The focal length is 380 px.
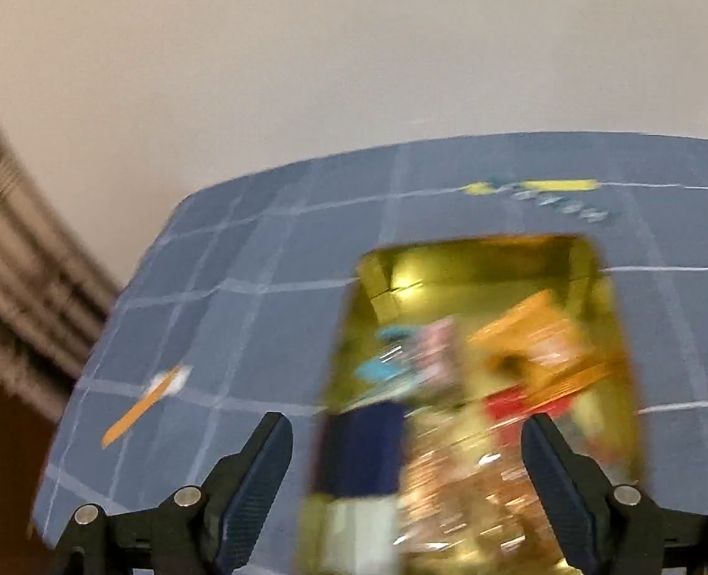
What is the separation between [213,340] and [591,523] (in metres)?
0.344

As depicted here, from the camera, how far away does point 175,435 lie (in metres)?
0.283

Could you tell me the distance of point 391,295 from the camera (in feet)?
1.031

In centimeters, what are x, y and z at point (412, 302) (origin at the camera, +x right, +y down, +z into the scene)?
(4.7, 1.2, 30.6)

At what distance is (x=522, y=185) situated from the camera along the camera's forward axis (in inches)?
14.35

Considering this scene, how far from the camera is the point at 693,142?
0.331 m

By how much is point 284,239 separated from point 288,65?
0.237 metres

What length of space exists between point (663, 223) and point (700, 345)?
0.139 meters

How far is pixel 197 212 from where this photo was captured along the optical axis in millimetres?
563

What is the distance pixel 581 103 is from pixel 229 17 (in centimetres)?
46.3

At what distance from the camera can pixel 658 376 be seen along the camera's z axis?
194 mm

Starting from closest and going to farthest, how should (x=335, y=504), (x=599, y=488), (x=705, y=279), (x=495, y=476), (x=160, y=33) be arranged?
(x=599, y=488)
(x=495, y=476)
(x=335, y=504)
(x=705, y=279)
(x=160, y=33)

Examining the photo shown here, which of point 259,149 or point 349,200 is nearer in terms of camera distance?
point 349,200

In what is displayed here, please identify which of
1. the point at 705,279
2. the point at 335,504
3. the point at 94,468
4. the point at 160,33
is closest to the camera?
the point at 335,504

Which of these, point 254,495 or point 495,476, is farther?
point 495,476

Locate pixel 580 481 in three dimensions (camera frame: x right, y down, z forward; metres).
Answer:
(0.049, 0.043, 0.067)

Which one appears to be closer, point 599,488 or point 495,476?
point 599,488

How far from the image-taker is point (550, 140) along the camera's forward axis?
1.334 ft

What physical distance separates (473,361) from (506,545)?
13.1 cm

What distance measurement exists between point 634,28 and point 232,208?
0.578 meters

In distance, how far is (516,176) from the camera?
1.237 ft

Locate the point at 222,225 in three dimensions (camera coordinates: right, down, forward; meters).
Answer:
(-0.182, -0.086, 0.503)

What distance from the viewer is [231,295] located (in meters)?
0.380
